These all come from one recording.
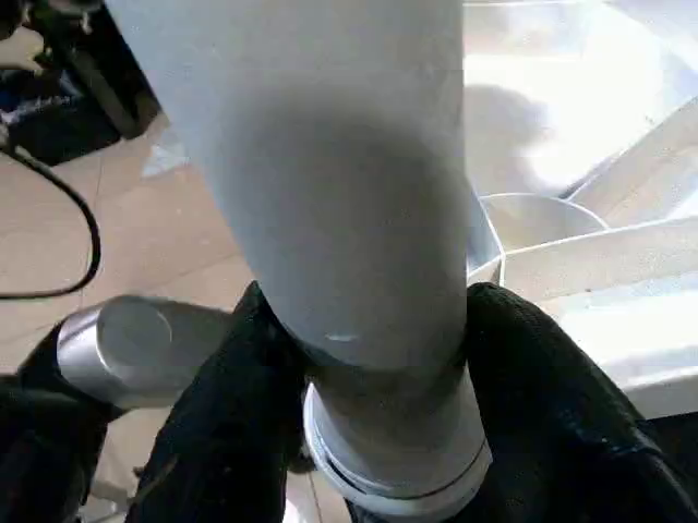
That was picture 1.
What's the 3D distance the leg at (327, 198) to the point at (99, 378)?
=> ~29.0 cm
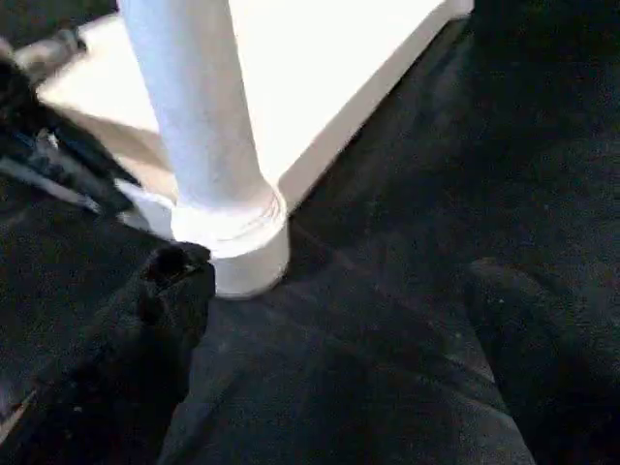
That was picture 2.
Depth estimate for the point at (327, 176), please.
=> ~25.9 cm
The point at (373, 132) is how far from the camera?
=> ~29.3 cm
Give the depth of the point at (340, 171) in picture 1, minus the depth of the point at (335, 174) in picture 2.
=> -19.4 cm
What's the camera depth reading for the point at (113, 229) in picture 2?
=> ~24.0 cm
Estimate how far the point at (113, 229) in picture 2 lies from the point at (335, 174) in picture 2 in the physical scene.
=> ~14.7 cm
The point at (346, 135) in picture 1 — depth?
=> ~6.2 cm
